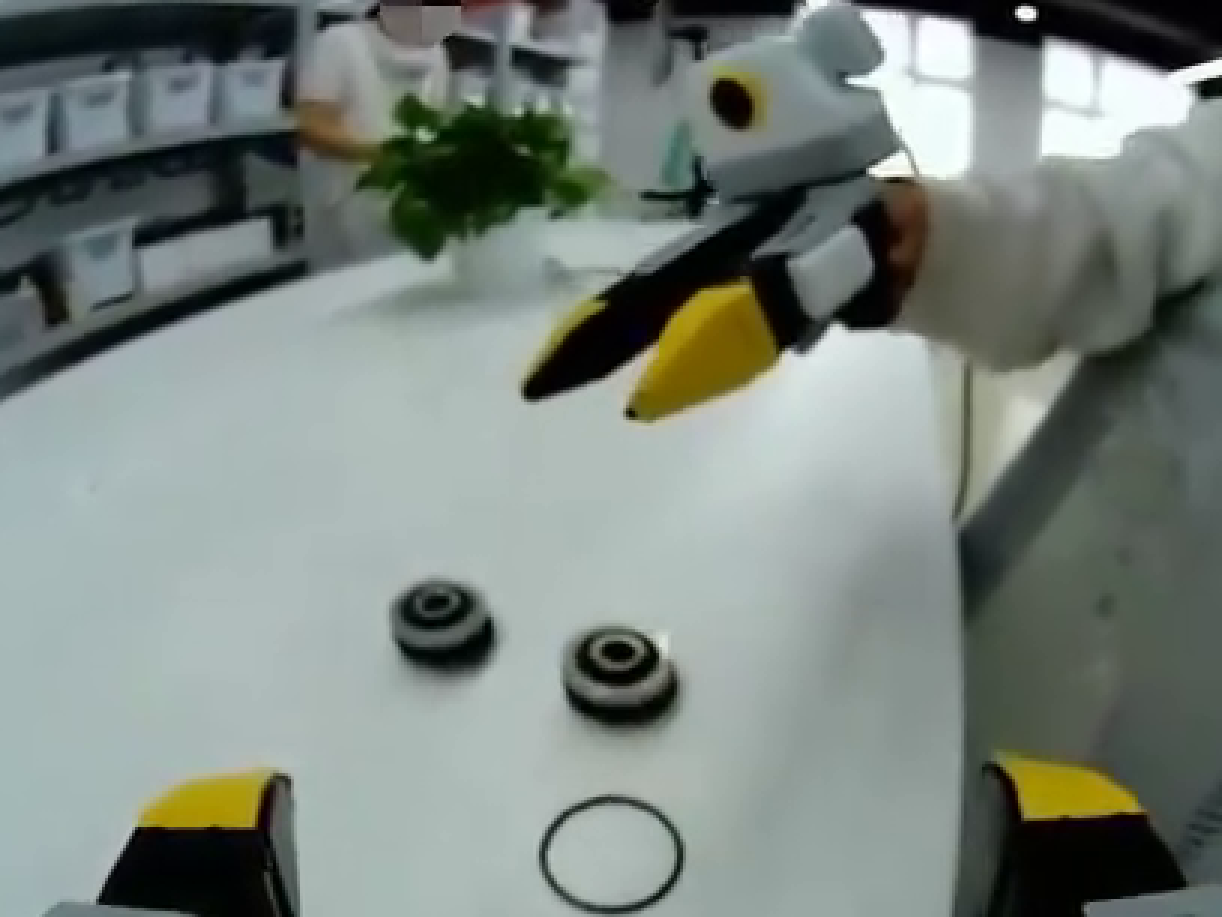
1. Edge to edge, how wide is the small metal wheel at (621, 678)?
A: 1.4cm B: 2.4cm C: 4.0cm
C
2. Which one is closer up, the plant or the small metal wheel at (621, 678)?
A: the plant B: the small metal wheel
B
